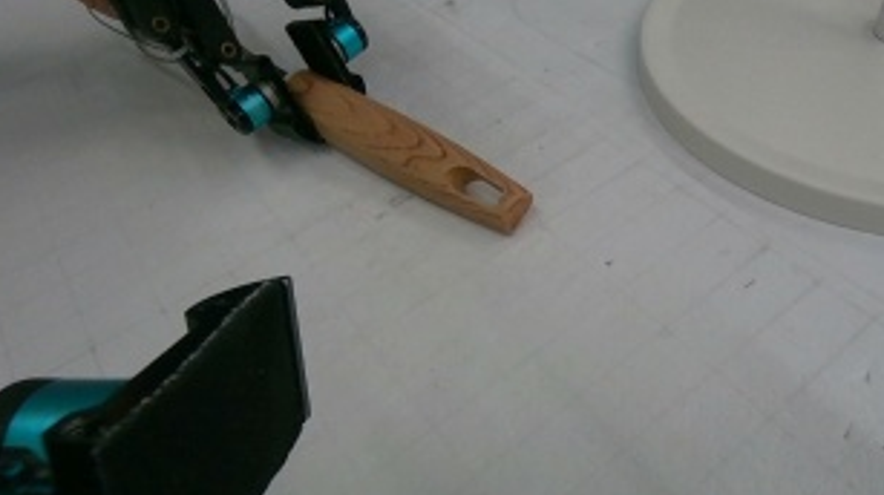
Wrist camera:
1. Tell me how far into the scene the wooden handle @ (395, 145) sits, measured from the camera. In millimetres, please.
227
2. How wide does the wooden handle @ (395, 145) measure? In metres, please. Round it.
0.02
